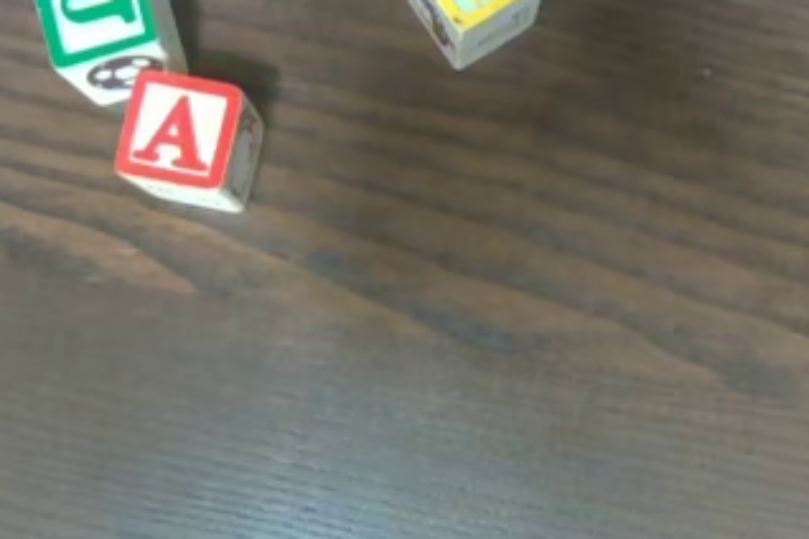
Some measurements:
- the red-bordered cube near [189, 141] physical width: 3.6 centimetres
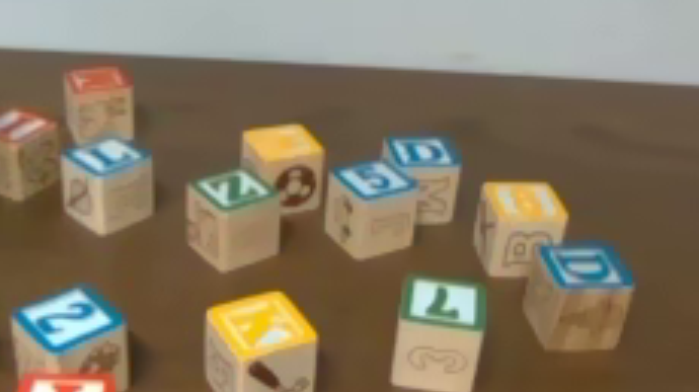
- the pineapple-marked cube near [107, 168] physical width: 3.9 centimetres
